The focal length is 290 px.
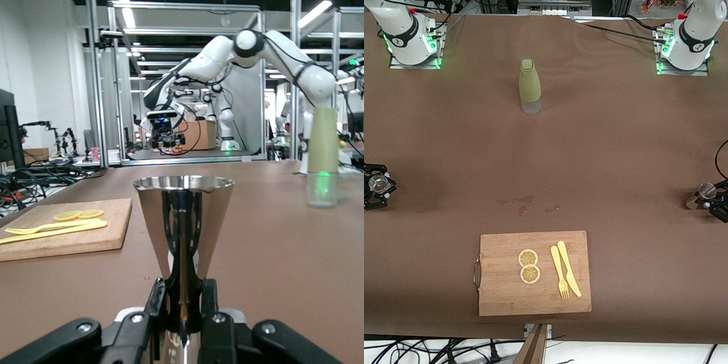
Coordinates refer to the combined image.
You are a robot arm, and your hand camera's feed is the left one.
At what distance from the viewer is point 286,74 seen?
0.989 m

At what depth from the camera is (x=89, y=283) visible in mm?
378

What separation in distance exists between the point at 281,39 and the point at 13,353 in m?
1.111

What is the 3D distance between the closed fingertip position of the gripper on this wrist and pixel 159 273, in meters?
0.239

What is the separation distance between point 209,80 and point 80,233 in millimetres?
850

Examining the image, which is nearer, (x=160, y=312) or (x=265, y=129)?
(x=160, y=312)

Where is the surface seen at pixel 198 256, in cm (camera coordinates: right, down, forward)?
(0.7, 3.2, 12.6)

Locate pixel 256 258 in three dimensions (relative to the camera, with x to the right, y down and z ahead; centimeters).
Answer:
(10.9, 11.2, 42.2)

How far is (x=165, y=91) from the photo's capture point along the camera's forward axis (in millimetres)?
1204

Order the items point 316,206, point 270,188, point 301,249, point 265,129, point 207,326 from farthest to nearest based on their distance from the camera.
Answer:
point 265,129 > point 270,188 > point 316,206 > point 301,249 > point 207,326

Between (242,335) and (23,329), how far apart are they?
26.8 cm

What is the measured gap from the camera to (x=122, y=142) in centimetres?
245.7

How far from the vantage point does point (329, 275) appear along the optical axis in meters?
0.354

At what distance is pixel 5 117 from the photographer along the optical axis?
4.251 feet

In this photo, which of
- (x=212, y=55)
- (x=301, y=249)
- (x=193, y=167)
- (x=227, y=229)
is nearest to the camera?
(x=301, y=249)

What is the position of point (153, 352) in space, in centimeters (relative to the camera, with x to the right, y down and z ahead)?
(-1.2, 7.3, 12.5)

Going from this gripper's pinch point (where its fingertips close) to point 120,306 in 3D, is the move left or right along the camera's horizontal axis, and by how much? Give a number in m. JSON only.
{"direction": "left", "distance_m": 0.069}

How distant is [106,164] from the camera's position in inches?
70.58

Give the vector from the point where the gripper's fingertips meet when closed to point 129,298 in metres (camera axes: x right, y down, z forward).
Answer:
(-0.060, 0.069, 0.172)

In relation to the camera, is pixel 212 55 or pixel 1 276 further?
pixel 212 55

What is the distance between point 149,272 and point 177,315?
0.274 meters

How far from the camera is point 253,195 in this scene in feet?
2.786

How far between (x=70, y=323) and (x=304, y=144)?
118.9 centimetres

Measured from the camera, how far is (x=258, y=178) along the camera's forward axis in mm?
1157

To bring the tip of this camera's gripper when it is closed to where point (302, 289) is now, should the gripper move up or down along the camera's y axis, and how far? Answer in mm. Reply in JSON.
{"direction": "down", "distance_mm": 61}

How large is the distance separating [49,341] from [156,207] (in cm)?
6.0

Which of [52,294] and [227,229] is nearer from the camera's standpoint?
[52,294]
